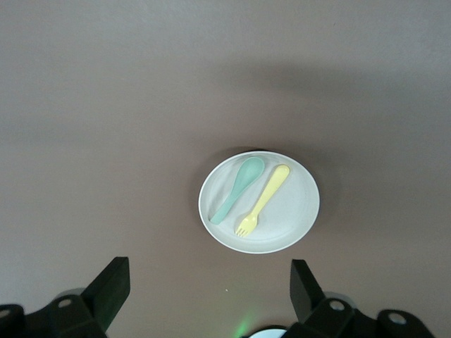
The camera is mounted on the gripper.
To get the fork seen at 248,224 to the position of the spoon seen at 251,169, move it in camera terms 0.0 in right, 3.9 in up and 2.0 in back.
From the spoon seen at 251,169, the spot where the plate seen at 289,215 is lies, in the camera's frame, 2.8 in right, 3.2 in down and 1.9 in forward.
